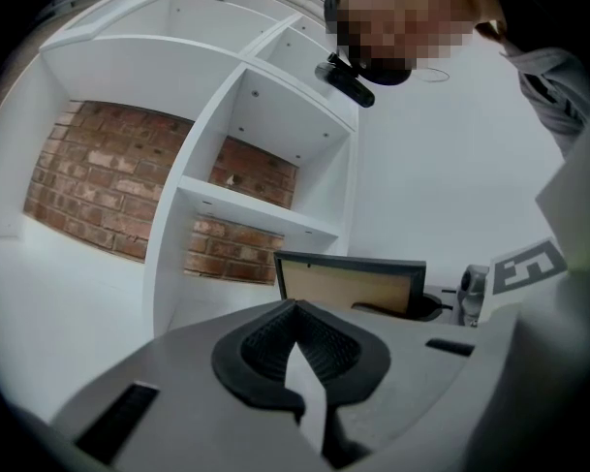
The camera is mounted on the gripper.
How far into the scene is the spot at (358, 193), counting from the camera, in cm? 66 centimeters or so.
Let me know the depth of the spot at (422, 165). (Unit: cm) The depth is 40 centimeters.
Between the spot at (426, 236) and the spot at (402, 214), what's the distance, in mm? I'd say 121 millimeters.
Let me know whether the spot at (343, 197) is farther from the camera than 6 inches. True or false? true
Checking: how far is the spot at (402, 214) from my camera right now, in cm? Close to 46 centimeters.
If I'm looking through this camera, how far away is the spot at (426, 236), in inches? The spot at (426, 236) sits about 15 inches away.
